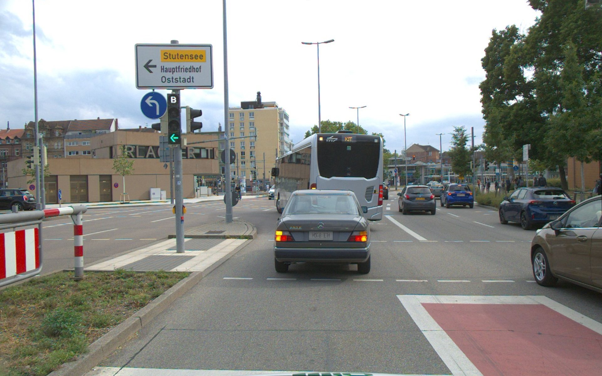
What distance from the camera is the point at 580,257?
22.3 ft

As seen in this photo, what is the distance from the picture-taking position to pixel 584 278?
6798 mm

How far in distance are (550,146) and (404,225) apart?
22.9 ft

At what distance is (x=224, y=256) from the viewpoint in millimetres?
11050

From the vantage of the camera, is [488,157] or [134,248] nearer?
[134,248]

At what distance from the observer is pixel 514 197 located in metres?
19.3

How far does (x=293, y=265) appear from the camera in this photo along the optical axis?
26.0ft

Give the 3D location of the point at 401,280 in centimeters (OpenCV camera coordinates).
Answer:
(155, 150, 827)

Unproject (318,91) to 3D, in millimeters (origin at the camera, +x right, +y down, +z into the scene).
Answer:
(1022, -7029, 40067)

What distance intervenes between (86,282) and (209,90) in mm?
7090

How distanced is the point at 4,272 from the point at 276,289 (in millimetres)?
3570

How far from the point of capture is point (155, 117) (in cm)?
1130

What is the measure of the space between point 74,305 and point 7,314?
27.3 inches

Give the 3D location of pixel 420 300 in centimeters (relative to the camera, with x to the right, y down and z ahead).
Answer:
(153, 148, 678)

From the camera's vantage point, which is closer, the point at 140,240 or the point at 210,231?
the point at 140,240

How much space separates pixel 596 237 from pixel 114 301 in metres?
6.20

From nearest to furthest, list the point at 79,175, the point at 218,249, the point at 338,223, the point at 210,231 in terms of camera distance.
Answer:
the point at 338,223 < the point at 218,249 < the point at 210,231 < the point at 79,175

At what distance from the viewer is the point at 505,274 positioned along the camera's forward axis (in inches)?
345

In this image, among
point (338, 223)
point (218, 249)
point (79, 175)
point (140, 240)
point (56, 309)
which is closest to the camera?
point (56, 309)

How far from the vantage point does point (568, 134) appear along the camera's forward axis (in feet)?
63.1

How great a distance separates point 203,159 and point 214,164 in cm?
155

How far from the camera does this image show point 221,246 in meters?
12.8

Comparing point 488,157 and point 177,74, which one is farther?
point 488,157
